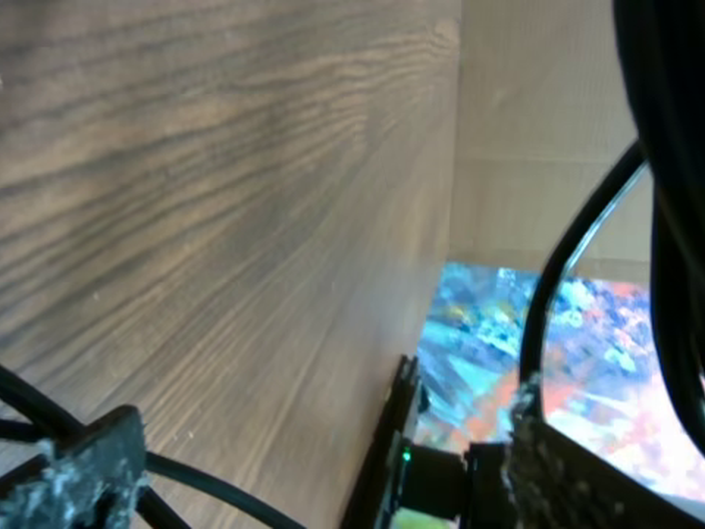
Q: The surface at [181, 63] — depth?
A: about 14.9 cm
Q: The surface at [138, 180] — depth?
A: about 13.7 cm
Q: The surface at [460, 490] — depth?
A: about 43.6 cm
